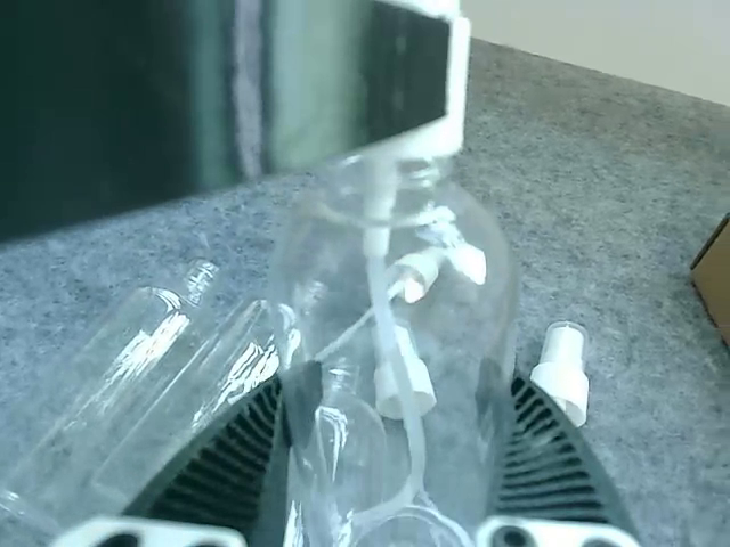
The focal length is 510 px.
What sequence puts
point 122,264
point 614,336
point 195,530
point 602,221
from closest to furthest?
point 195,530
point 614,336
point 122,264
point 602,221

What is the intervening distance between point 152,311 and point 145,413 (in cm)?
5.2

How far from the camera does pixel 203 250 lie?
0.871ft

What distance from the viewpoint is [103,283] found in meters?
0.249

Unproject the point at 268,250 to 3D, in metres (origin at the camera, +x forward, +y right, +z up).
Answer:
(0.267, -0.057, 0.012)

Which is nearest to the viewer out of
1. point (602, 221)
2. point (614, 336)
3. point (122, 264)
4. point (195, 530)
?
point (195, 530)

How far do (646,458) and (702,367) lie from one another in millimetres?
56

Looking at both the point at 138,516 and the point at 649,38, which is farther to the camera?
the point at 649,38

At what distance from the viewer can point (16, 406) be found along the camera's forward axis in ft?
0.670

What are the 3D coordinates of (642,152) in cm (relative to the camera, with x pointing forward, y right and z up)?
(33.3, 17.0, 7.8)

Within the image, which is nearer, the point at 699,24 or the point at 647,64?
the point at 699,24

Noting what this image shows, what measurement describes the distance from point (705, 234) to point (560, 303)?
104mm

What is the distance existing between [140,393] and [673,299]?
0.245 m

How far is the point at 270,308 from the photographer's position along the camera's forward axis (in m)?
0.238

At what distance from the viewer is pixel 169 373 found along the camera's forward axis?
0.216 meters

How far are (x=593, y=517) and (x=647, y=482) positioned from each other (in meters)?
0.140

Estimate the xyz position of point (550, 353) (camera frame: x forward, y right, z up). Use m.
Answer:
(0.214, 0.071, -0.033)

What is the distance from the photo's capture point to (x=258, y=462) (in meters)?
0.094

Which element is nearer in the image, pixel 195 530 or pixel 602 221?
pixel 195 530

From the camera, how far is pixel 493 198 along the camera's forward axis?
29.8 centimetres

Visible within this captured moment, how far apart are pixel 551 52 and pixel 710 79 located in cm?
11.6

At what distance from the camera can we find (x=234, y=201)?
292 mm

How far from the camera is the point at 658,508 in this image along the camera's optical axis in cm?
18.3
